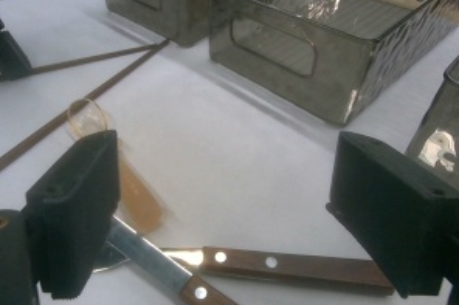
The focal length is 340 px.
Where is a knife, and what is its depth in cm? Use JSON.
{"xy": [196, 293], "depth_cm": 16.6}
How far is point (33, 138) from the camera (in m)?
0.268
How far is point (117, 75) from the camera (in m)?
0.327
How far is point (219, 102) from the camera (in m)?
0.291
